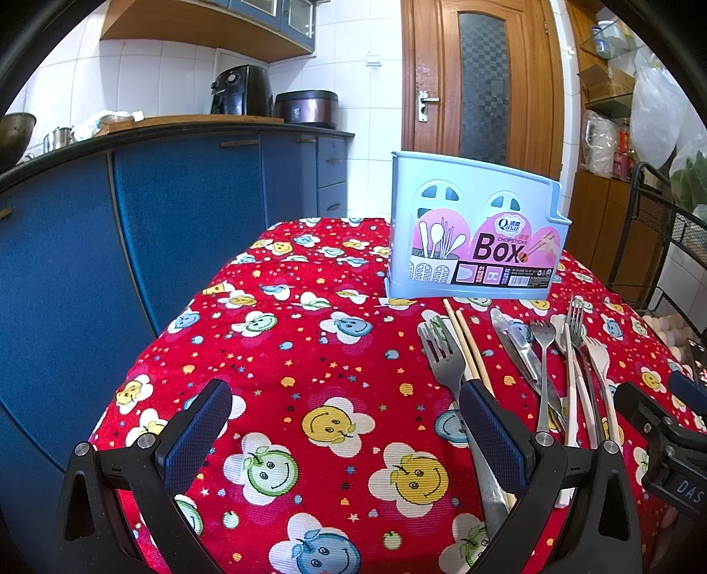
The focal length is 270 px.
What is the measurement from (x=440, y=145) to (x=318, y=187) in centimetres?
66.3

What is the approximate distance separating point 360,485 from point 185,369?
140 mm

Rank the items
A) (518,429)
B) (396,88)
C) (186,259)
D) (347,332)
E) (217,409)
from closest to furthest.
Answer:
(518,429) < (217,409) < (347,332) < (186,259) < (396,88)

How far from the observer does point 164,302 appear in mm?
488

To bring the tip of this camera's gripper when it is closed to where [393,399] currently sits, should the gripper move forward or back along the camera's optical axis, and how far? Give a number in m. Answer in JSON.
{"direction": "forward", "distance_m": 0.026}

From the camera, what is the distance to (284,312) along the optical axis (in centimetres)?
22.4

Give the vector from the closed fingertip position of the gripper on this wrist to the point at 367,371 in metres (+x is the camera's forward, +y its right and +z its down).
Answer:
(0.044, 0.013, 0.010)

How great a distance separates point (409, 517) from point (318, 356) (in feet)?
0.388

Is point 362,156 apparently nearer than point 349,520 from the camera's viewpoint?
No

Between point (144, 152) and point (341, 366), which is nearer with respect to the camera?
point (341, 366)

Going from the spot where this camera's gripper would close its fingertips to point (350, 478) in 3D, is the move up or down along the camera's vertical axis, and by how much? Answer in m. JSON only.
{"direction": "down", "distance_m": 0.049}

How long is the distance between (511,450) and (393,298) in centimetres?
19.5

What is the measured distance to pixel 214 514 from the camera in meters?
0.088

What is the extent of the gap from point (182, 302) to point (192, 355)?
0.450 meters

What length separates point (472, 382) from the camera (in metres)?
0.099

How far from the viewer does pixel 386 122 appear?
117.7 cm

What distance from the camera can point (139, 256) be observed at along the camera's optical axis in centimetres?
40.5

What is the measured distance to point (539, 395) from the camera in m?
0.145

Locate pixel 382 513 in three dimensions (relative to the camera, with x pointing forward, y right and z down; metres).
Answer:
(0.096, 0.015, 0.095)

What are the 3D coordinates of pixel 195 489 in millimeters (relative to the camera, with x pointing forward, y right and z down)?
(97, -77, 93)

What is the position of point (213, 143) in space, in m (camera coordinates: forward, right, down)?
(0.497, -0.312, -0.370)

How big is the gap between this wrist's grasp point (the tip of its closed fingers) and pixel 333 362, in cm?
5.1

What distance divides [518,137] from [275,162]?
3.834 ft

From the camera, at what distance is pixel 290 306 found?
0.234m

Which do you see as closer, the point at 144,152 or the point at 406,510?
the point at 406,510

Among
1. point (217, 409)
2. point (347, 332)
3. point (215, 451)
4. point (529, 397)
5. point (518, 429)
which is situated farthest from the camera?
point (347, 332)

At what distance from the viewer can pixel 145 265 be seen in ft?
1.382
